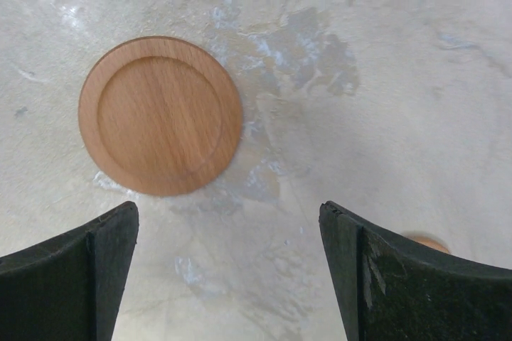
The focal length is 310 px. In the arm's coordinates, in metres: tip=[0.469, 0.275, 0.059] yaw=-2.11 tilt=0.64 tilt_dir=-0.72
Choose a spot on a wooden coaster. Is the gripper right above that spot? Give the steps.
Wooden coaster: at (162, 110)
Going straight down, the gripper lands at: (219, 180)
Error right in the picture ≈ -0.032 m
Error up in the picture ≈ 0.044 m
Picture right, in the arm's axes = (cos(yaw), sin(yaw)) = (cos(-2.11), sin(-2.11)) = (-0.513, -0.858)
Picture up, in the arm's axes = (-sin(yaw), cos(yaw)) = (0.858, -0.513)
Move = error right × picture right + error up × picture up = -0.032 × (-0.513, -0.858) + 0.044 × (0.858, -0.513) = (0.054, 0.005) m
Target = tip + move = (0.469, 0.275) + (0.054, 0.005) = (0.523, 0.280) m
Length of the move = √(0.054² + 0.005²) = 0.054 m
Lined up (within 0.02 m)? 0.054 ≥ 0.02, so no
